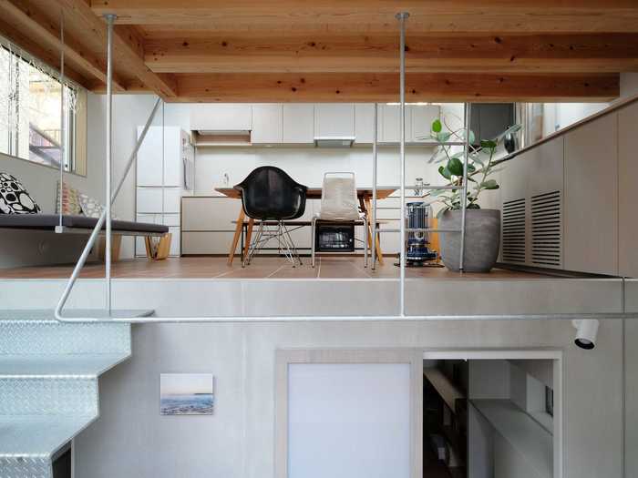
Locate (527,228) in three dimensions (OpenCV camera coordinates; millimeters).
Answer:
(1567, -75, 3287)

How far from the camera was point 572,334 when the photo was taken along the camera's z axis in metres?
2.33

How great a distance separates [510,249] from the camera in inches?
143

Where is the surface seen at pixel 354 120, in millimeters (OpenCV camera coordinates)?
(546, -1843, 6793)

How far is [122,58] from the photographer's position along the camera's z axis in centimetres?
252

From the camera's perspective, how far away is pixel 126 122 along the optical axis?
589cm

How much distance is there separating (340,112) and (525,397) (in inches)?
185

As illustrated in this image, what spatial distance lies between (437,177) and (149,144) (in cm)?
423

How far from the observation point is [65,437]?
1.67 meters

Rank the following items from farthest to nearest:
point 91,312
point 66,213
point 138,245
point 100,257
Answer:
point 138,245 > point 100,257 > point 66,213 > point 91,312

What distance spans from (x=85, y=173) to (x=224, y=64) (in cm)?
313

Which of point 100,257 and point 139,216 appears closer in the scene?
point 100,257

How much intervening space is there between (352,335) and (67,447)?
2.08 metres

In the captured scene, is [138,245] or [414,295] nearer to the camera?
[414,295]

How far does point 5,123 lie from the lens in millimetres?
3613

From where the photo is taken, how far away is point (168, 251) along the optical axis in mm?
5461

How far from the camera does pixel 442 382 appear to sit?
19.4 ft

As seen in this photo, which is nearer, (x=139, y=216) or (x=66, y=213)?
(x=66, y=213)

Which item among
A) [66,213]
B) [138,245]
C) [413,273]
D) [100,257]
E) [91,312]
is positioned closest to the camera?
[91,312]

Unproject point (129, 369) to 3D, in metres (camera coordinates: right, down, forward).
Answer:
(-1.01, 0.70, 2.34)

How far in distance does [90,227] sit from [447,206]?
273 centimetres

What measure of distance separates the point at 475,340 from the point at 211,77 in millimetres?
2430

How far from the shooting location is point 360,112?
6793 mm
